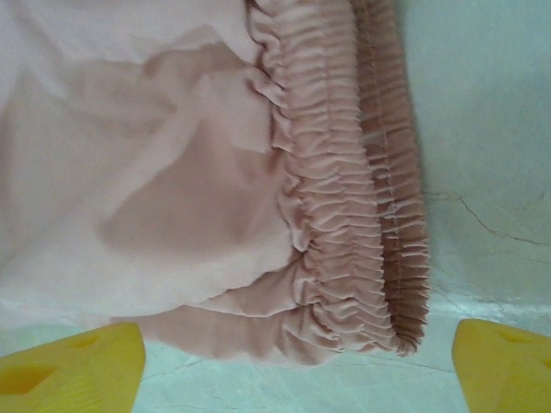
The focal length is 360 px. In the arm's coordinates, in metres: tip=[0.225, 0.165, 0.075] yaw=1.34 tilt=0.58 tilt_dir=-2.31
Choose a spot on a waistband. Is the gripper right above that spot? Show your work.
Waistband: pixel (355, 166)
Going straight down, the gripper lands at: (343, 294)
Gap right in the picture ~ 0.002 m
Gap up in the picture ~ 0.043 m
Picture right, in the arm's axes = (cos(yaw), sin(yaw)) = (cos(1.34), sin(1.34)) = (0.229, 0.973)
Picture up, in the arm's axes = (-sin(yaw), cos(yaw)) = (-0.973, 0.229)
Move = gap right * picture right + gap up * picture up = 0.002 * (0.229, 0.973) + 0.043 * (-0.973, 0.229) = (-0.041, 0.012) m
Goal = tip + move = (0.225, 0.165) + (-0.041, 0.012) = (0.184, 0.177) m
Distance to move = sqrt((-0.041)**2 + 0.012**2) = 0.043 m
Lined up (within 0.02 m)? 0.043 >= 0.02, so no
